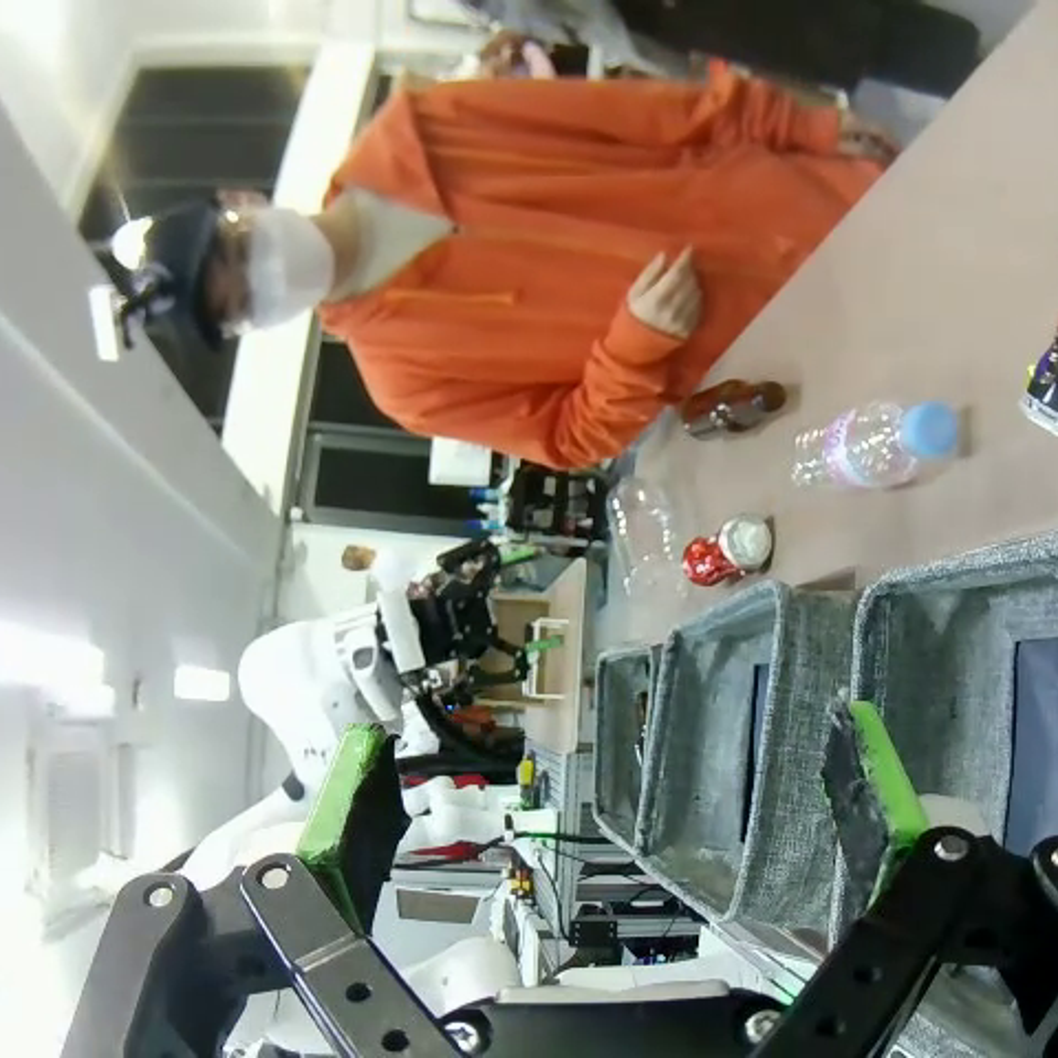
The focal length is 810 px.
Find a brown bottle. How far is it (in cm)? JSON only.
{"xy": [730, 406], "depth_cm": 74.1}
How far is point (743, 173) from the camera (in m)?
0.85
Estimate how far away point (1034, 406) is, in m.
0.32
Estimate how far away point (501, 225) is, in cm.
83.8
